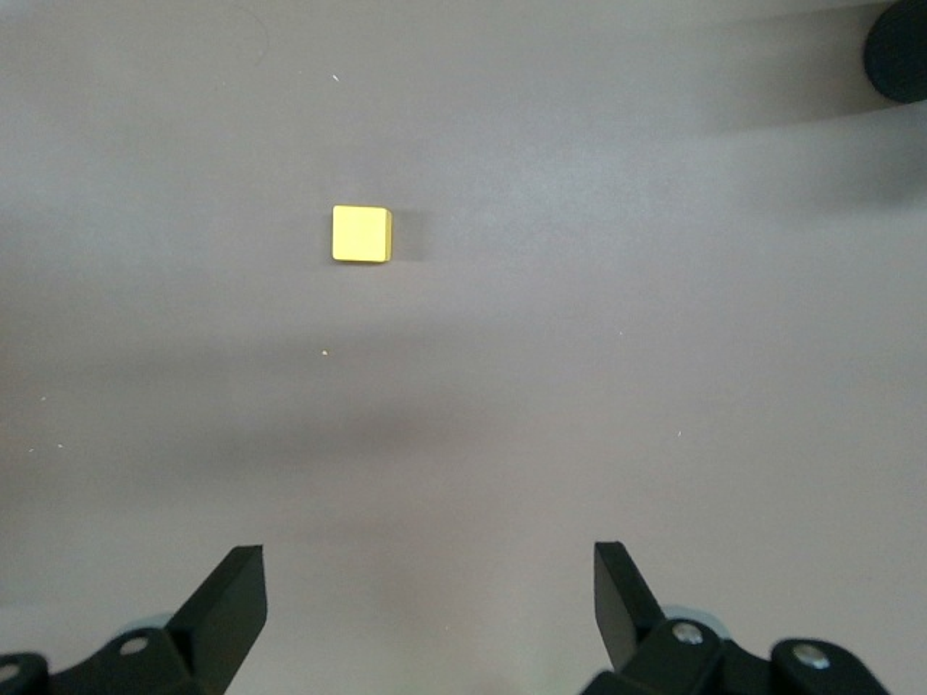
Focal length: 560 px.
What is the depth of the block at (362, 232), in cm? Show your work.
Actual span ≈ 5.2 cm
Endpoints: (361, 263), (363, 206)
Apparent span = √((363 - 361)² + (263 - 206)²) = 57 px
Distance = focal length × actual span / apparent span = 560 × 5.2 / 57 = 51.1 cm
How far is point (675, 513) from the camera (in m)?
0.616
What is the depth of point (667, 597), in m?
0.633
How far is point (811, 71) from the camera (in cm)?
54.1
